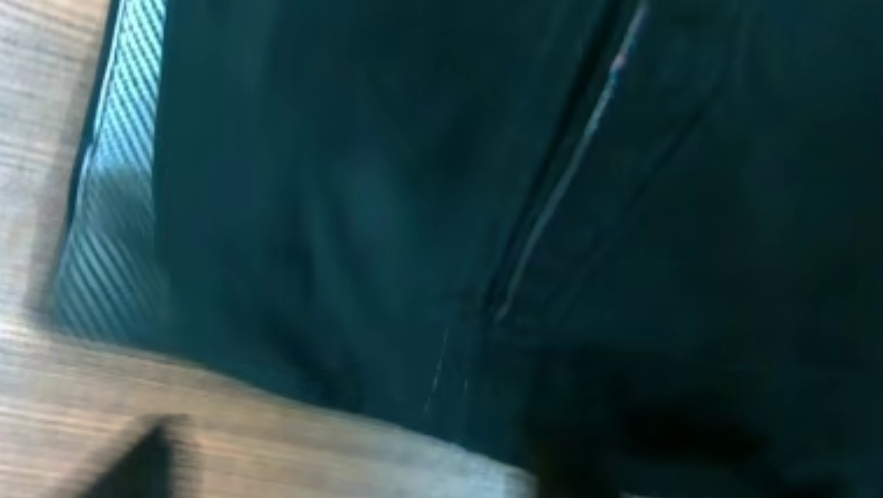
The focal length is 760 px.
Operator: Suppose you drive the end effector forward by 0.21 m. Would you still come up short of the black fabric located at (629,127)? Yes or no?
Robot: no
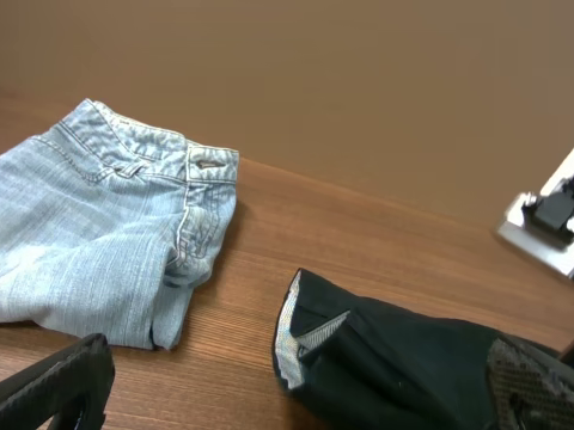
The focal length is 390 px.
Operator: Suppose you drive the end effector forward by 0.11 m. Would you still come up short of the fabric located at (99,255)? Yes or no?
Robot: yes
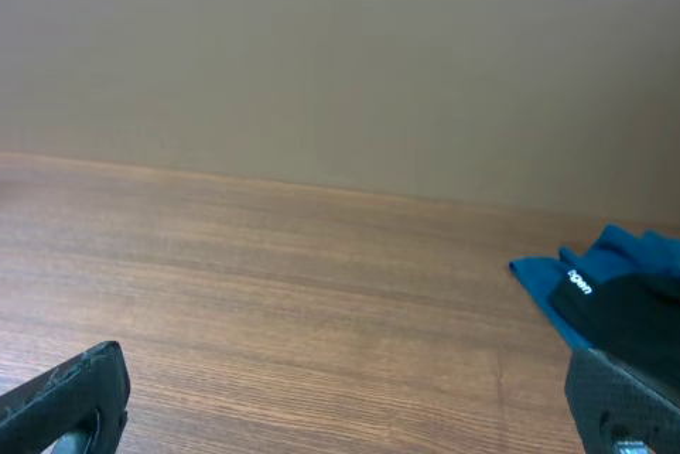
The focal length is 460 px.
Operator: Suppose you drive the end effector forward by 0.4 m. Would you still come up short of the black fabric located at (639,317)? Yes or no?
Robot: no
